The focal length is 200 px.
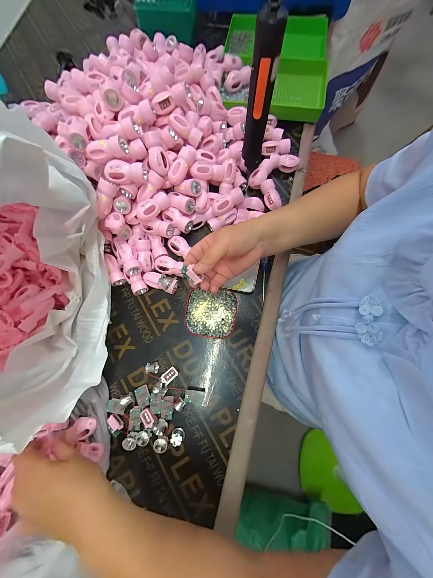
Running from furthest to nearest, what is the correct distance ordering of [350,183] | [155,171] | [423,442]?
[155,171] > [350,183] > [423,442]

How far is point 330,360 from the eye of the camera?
219 millimetres

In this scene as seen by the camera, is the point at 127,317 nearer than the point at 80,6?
Yes

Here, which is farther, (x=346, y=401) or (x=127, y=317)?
(x=127, y=317)

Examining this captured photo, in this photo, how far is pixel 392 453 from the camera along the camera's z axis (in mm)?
156

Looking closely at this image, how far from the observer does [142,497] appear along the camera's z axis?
1.100 ft

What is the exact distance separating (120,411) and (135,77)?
609 mm

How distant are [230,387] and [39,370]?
0.968 feet

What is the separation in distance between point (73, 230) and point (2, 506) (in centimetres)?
46.4

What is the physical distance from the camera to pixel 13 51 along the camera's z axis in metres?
0.593

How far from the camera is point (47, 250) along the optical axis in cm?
32.0

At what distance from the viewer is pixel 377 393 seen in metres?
0.181

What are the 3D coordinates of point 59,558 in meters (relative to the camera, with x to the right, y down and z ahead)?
(-0.209, 0.358, 0.264)

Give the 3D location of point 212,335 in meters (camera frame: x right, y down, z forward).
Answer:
(-0.007, 0.090, 0.386)

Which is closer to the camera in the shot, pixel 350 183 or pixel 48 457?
pixel 48 457

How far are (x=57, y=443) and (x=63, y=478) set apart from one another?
2.56 inches

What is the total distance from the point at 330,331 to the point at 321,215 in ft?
0.658

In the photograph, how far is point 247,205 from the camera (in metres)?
0.428

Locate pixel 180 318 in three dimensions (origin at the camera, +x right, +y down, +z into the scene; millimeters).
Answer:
(-72, 59, 403)

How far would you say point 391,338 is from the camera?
192 millimetres

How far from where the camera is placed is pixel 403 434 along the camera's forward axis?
0.158 meters

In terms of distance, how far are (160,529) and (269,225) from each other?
0.412 metres

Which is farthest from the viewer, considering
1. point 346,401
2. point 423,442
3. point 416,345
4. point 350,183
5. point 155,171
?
point 155,171
